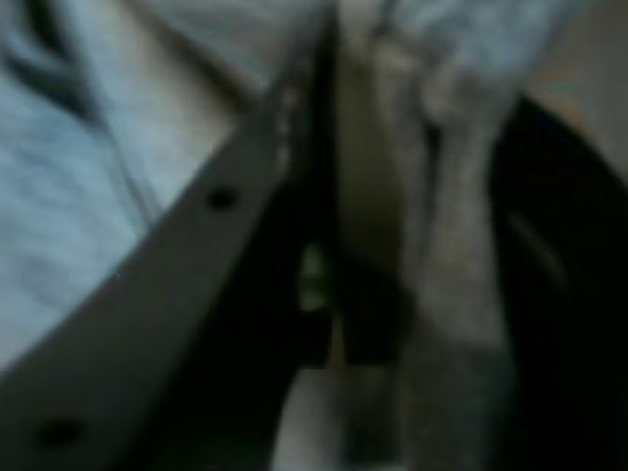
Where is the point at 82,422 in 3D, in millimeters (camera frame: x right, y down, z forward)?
(-16, 13, 62)

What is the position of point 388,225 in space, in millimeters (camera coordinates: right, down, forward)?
(9, -1, 92)

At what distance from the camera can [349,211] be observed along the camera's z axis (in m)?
0.093

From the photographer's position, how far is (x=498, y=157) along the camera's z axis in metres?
0.089

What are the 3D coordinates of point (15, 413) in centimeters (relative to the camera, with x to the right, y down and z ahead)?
(-2.1, 1.2, 6.4)

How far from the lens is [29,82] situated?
0.155 m

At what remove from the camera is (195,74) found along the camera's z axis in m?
0.146

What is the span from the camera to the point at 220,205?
87 mm

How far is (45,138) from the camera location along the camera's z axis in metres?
0.159

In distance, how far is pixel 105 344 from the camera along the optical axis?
7.0 cm

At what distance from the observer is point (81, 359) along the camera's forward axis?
0.068m

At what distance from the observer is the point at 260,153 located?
0.092 m
